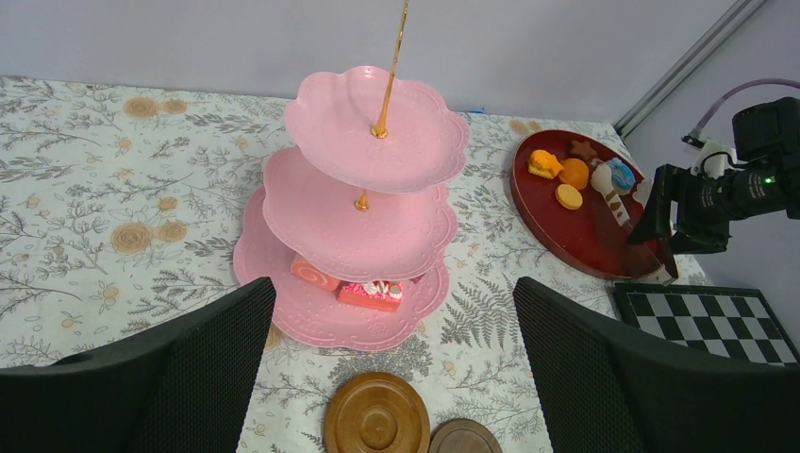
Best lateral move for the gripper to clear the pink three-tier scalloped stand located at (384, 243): right.
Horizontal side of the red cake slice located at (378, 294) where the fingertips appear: right
